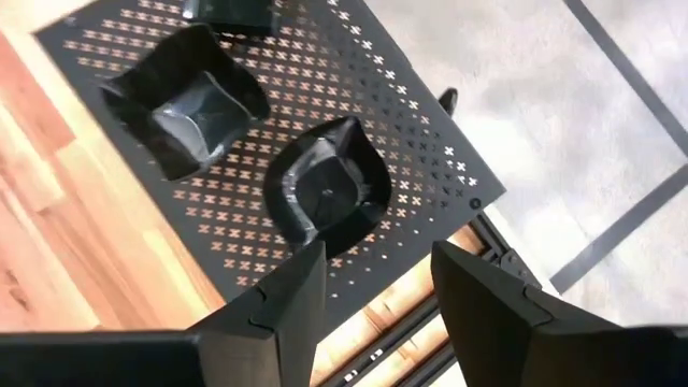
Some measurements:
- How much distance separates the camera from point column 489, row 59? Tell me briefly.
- From the lens, point column 489, row 59 is about 140.8 cm away.
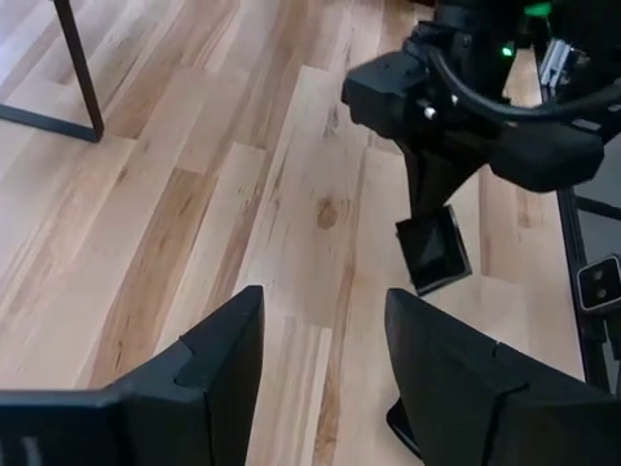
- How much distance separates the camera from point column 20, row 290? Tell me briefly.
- From the lens, point column 20, row 290 is about 31.0 cm away.
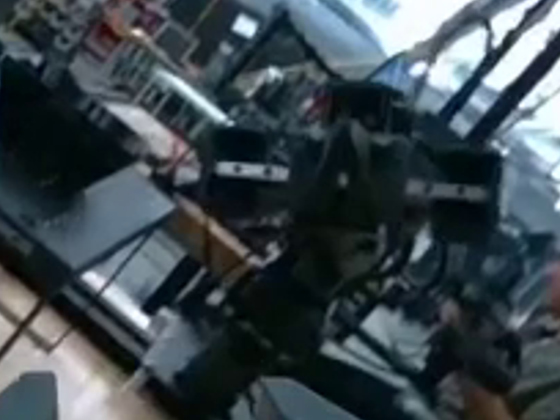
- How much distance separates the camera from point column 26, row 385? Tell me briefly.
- From the lens, point column 26, row 385 is about 9.7 cm away.
